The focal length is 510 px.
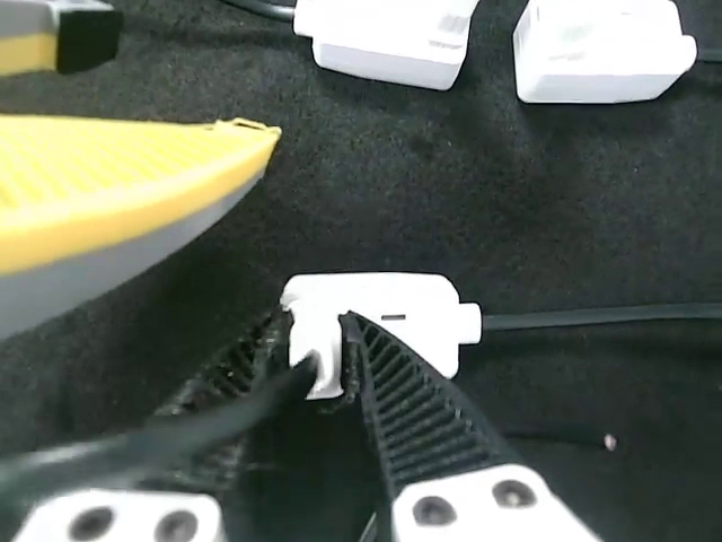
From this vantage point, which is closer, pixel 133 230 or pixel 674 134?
pixel 133 230

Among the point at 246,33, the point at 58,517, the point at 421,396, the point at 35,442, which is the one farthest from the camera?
the point at 246,33

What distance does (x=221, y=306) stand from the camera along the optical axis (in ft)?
0.525

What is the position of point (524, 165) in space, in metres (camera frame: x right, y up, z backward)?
(0.056, 0.032, -0.169)

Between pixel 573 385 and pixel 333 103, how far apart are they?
0.118 m

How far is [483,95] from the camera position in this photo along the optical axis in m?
0.173

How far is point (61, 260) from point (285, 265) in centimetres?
9.8

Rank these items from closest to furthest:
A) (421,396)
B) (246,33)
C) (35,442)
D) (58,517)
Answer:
(58,517) → (421,396) → (35,442) → (246,33)

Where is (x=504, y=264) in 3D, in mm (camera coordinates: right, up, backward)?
(48, 0, -164)

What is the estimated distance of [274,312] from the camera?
5.14 inches

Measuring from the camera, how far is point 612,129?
0.564 feet

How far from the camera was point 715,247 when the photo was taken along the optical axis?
0.167 m

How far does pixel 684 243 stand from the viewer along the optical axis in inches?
6.56

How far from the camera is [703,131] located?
0.173 meters

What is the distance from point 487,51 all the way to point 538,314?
0.090 m

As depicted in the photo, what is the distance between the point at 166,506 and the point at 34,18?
0.301ft

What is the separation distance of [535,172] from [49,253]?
0.146 m

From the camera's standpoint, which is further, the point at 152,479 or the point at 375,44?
the point at 375,44

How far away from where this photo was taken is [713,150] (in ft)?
0.563

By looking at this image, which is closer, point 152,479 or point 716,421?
point 152,479

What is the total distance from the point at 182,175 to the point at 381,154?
0.319 ft

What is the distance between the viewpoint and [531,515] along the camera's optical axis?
2.87 inches

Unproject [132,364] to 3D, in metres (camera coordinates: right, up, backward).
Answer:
(-0.067, -0.031, -0.157)
